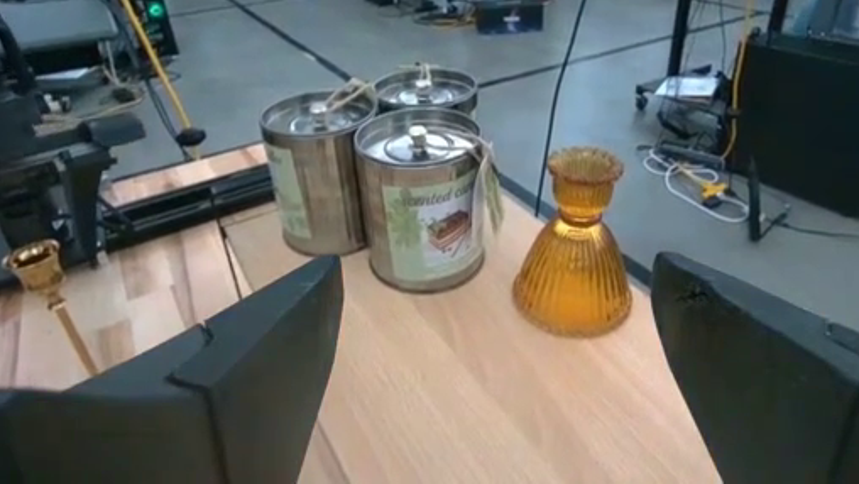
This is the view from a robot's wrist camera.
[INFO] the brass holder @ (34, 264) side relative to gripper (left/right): left
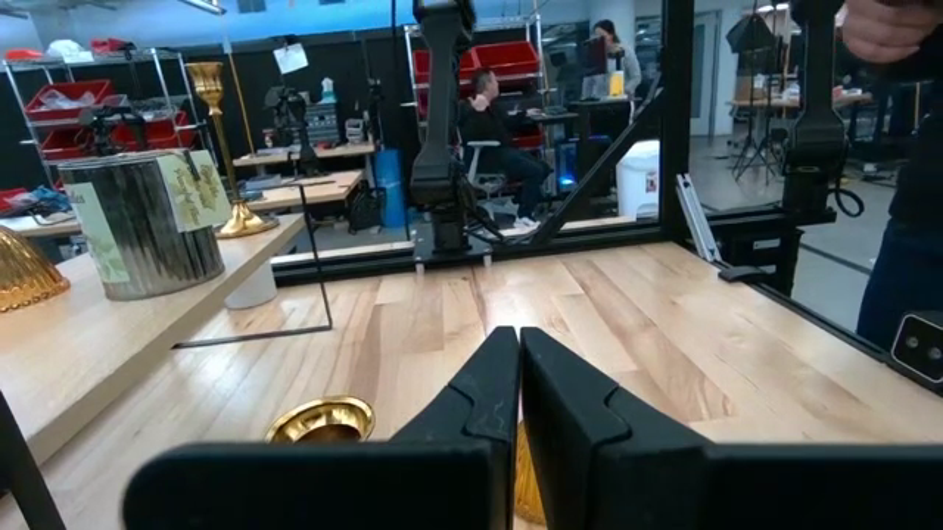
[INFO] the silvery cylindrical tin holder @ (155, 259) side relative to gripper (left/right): left
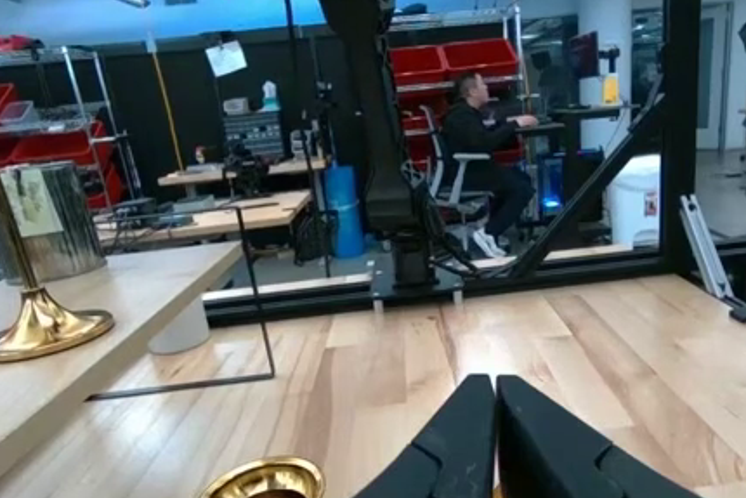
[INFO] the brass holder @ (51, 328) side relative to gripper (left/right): left
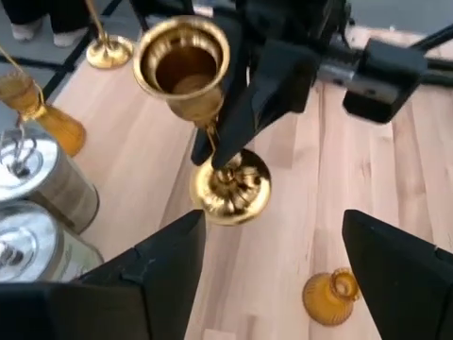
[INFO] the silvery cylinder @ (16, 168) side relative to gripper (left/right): left
